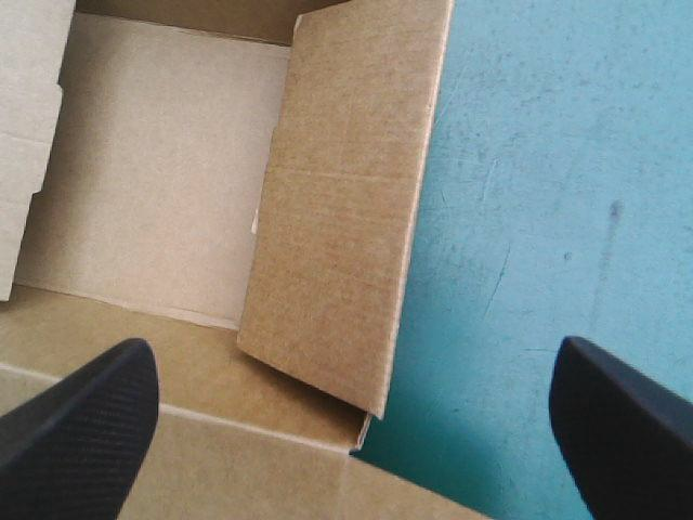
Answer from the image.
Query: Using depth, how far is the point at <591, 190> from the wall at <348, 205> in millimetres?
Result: 158mm
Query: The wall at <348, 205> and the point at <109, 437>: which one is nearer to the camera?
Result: The point at <109, 437>
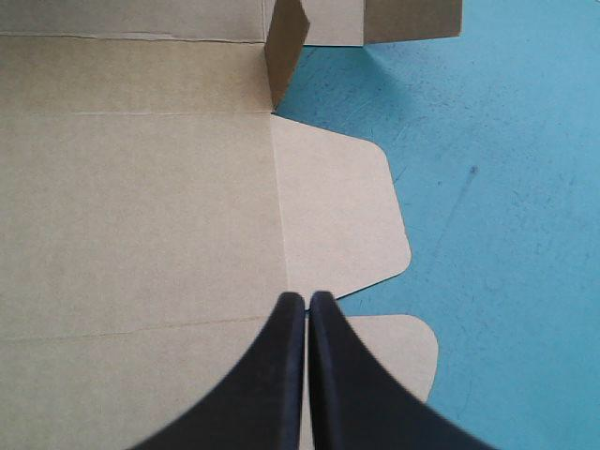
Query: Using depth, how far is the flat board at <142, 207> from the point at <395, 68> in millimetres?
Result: 282mm
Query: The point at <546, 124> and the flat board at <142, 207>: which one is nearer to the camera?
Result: The flat board at <142, 207>
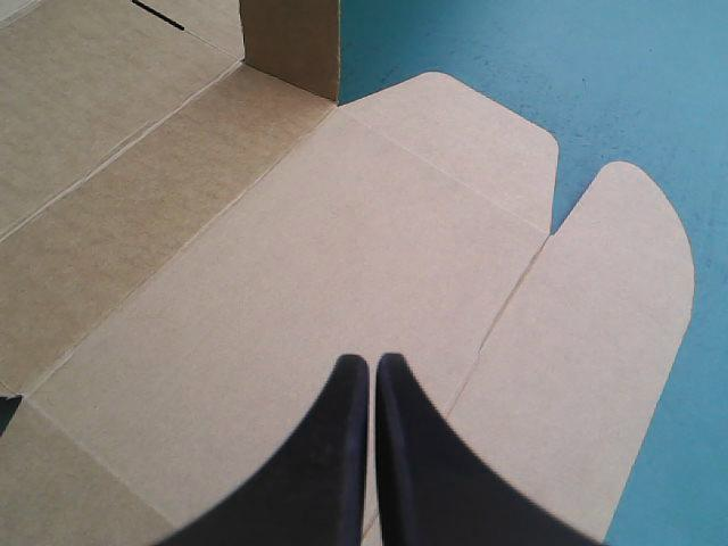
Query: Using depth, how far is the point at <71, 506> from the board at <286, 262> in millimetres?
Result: 169mm
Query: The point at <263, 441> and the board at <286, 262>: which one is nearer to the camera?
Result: The point at <263, 441>
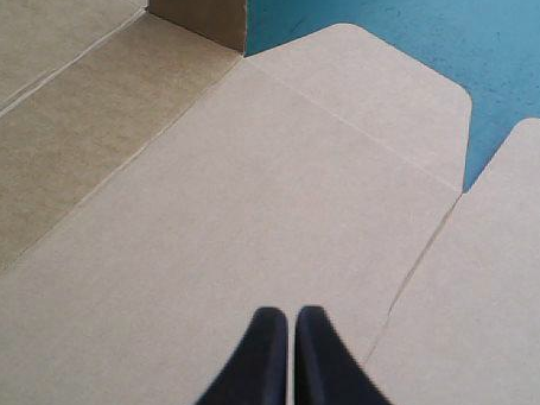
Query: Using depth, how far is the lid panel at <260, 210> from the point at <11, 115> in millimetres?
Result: 173mm
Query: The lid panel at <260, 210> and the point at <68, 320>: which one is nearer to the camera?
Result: The point at <68, 320>
